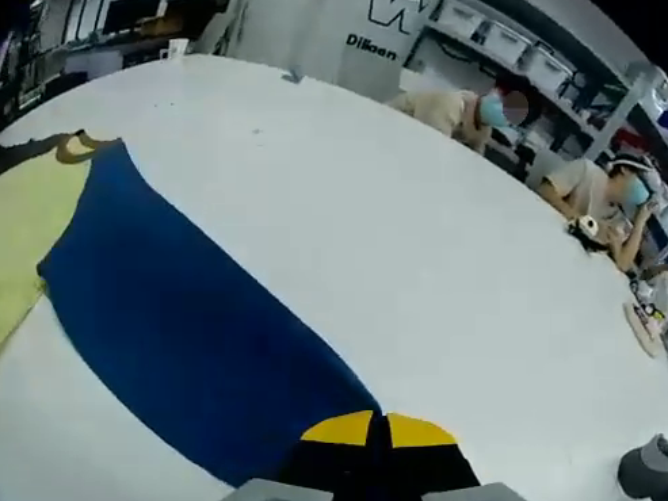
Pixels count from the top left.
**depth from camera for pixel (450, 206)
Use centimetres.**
42.2 cm from the camera.

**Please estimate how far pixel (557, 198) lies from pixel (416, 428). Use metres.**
It comes to 1.204 m.

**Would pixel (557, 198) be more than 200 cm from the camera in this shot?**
No

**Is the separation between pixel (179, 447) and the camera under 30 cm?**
Yes

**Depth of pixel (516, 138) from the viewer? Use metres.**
I'd estimate 1.792 m.

